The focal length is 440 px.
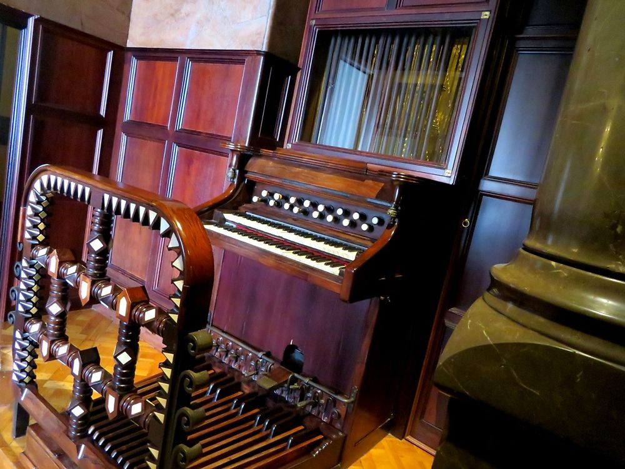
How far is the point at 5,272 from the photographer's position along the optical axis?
8.78 ft

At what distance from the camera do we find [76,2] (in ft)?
8.84

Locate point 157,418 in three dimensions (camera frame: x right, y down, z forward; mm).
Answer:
(-395, 466, 1109)

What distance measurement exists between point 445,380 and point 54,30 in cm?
295

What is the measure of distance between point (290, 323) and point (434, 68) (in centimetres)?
148

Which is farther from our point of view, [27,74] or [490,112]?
[27,74]

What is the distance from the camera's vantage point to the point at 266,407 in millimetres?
2098

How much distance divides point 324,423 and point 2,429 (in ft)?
4.47

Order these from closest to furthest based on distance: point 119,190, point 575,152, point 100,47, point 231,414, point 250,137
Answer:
point 575,152 → point 119,190 → point 231,414 → point 250,137 → point 100,47

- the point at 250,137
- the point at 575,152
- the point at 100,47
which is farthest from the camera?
the point at 100,47

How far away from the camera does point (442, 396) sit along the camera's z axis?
226 cm

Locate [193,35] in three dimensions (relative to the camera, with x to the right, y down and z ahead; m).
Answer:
(-0.74, -1.24, 2.73)

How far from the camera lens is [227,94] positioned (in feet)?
8.48

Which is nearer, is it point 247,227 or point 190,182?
point 247,227

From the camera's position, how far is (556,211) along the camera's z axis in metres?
0.77

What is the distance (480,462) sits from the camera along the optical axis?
0.81m

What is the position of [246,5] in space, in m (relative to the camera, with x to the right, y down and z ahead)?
(-0.37, -1.29, 2.46)

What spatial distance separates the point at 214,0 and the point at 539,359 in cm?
264

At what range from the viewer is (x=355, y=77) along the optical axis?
244 centimetres

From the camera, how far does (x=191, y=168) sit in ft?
9.06

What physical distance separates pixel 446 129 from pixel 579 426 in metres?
1.66

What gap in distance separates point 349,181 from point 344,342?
77cm

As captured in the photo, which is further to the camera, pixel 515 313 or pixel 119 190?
pixel 119 190
